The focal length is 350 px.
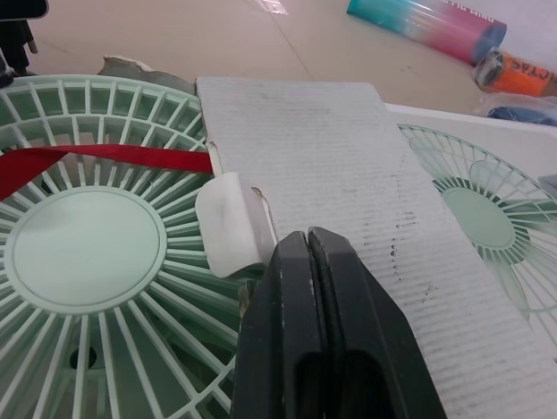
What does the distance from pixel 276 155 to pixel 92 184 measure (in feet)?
0.202

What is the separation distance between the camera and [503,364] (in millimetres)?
94

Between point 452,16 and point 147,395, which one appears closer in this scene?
point 147,395

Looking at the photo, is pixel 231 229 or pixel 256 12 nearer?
pixel 231 229

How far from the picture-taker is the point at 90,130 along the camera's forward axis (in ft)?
0.417

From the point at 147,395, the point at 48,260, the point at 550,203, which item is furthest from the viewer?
the point at 550,203

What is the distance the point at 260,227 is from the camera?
3.95 inches

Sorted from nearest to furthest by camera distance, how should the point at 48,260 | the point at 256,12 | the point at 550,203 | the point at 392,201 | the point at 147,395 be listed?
the point at 147,395 → the point at 48,260 → the point at 392,201 → the point at 550,203 → the point at 256,12

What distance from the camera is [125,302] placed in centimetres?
9.0

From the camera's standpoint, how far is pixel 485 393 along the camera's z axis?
8.8 cm

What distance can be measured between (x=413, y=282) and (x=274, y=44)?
0.338m

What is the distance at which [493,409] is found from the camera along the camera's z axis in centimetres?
8.7

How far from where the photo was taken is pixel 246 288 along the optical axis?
0.303ft

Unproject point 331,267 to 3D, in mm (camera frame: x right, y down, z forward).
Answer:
(11, 12, 72)

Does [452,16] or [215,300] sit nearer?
[215,300]

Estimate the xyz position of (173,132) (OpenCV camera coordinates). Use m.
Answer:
(-0.038, -0.028, 0.126)

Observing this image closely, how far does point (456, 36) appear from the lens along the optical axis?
0.504m

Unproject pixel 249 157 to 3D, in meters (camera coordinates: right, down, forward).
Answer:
(-0.010, -0.018, 0.121)

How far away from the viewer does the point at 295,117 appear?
13.7 centimetres

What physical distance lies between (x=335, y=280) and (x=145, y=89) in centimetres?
10.7

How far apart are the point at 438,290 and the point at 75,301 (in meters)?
0.102

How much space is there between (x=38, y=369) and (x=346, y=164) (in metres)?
0.110

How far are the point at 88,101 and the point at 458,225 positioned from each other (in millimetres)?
144
